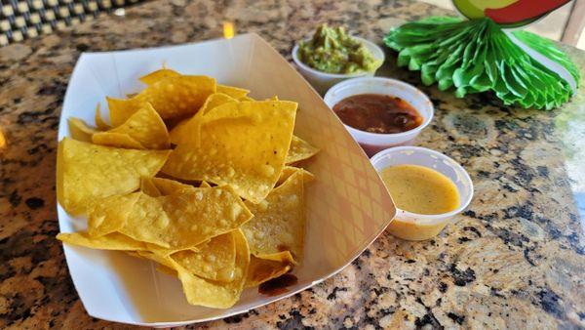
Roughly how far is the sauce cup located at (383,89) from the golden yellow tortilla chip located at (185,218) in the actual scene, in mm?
201 mm.
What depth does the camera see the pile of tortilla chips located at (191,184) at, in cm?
46.7 cm.
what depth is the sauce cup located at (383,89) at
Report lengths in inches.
22.0 in.
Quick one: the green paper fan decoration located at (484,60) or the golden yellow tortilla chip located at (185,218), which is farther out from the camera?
The green paper fan decoration.
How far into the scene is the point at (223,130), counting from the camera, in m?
0.475 m.
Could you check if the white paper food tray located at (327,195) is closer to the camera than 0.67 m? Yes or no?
Yes.
